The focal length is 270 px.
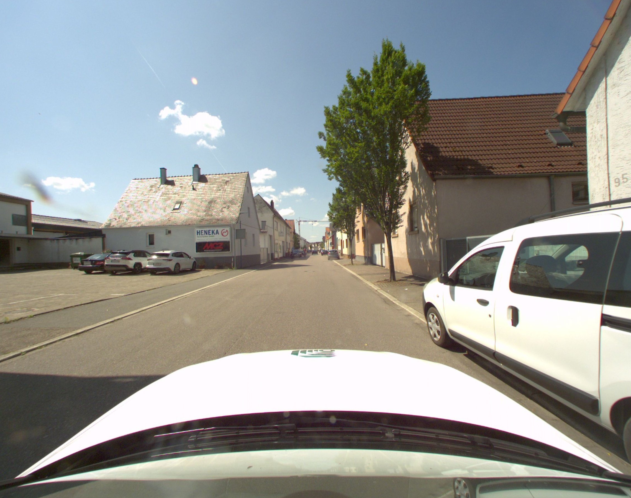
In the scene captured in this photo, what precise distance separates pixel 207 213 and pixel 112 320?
61.8 ft

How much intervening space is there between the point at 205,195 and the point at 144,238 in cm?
642

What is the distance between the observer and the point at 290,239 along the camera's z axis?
239ft

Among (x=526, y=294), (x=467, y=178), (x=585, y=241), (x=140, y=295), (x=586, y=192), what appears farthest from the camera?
(x=467, y=178)

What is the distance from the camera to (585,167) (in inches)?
195

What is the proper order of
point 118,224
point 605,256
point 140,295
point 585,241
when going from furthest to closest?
point 118,224, point 140,295, point 585,241, point 605,256

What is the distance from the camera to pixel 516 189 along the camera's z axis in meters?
10.9

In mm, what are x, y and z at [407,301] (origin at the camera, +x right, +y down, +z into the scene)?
(2498, 1430, 7434)

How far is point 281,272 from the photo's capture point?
1858cm

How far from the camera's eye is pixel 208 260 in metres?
22.8

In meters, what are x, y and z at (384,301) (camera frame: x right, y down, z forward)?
(1.95, 1.48, 7.71)

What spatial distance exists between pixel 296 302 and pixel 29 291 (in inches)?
449

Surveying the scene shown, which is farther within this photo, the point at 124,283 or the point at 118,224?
the point at 118,224

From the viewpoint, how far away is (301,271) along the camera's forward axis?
18421mm

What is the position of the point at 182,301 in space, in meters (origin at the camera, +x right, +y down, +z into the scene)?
(-4.26, 1.66, 8.47)

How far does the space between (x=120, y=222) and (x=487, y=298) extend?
28707 mm

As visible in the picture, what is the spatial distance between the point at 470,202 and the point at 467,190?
1.63ft

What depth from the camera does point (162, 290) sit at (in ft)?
36.3

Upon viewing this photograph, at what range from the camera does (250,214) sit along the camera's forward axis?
27.4m

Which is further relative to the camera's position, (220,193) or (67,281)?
(220,193)

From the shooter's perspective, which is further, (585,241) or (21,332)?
(21,332)

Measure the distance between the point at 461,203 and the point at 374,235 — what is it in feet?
42.0

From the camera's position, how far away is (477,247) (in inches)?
132
